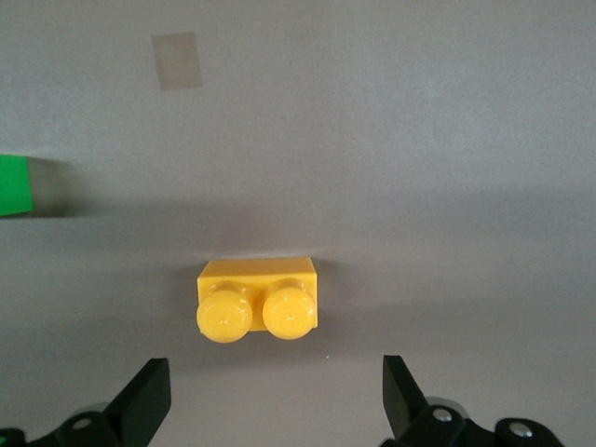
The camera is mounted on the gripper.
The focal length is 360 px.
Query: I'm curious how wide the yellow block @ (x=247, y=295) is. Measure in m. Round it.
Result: 0.06 m
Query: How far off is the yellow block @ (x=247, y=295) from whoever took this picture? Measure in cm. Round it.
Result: 18 cm
